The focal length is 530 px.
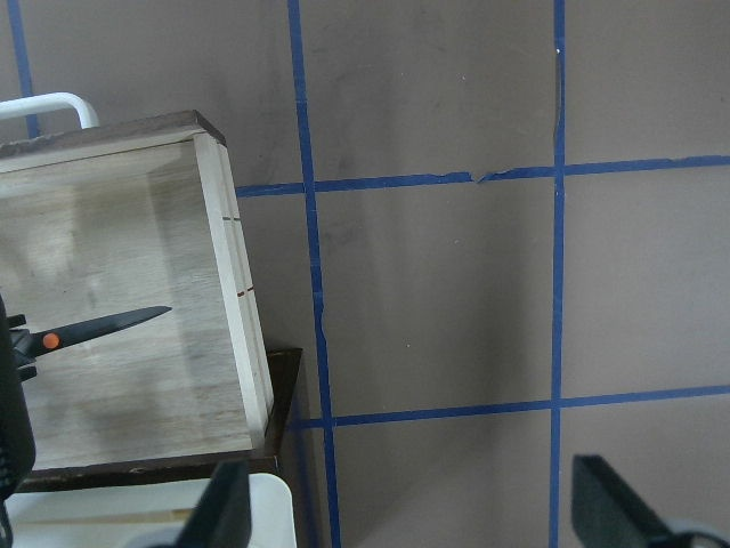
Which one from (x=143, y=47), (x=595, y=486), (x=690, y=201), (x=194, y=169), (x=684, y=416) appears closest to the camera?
(x=595, y=486)

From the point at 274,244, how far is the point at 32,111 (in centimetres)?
22.1

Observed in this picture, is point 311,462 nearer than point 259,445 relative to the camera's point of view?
No

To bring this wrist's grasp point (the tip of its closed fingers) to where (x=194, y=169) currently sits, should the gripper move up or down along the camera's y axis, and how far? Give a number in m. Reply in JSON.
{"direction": "up", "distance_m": 0.135}

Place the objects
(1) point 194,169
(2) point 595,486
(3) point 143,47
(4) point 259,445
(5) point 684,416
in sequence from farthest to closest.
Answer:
(5) point 684,416 → (3) point 143,47 → (1) point 194,169 → (4) point 259,445 → (2) point 595,486

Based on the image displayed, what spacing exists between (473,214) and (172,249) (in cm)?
27.7

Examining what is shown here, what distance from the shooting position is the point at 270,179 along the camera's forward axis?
19.53 inches

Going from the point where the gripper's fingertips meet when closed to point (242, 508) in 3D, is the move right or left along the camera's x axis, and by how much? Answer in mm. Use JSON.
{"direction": "left", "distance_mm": 44}

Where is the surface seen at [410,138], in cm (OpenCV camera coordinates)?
(3.6, -12.4, 49.5)

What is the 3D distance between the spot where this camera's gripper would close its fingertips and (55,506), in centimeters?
25.9

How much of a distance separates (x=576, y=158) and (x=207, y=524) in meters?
0.485

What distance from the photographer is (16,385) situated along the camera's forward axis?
217 mm

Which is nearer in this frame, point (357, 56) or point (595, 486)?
point (595, 486)

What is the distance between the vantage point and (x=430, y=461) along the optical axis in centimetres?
56.0

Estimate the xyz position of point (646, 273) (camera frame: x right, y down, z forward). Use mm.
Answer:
(277, 3, 532)

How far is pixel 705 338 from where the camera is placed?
0.549m

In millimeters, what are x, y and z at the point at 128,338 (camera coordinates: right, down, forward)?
(-183, 51, 396)

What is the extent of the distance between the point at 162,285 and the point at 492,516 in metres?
0.427

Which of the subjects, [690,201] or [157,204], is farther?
[690,201]

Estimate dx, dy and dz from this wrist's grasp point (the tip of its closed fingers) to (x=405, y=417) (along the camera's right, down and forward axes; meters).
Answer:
(0.025, 0.092, 0.389)

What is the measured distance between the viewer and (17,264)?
0.390 meters

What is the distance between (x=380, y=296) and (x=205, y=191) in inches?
8.89

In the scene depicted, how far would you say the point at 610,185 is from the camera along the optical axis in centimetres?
51.3

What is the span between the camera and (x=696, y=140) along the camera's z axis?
50.8cm

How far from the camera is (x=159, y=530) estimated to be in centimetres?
29.1

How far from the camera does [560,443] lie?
56.3 centimetres

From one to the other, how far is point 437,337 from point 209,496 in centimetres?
42.4
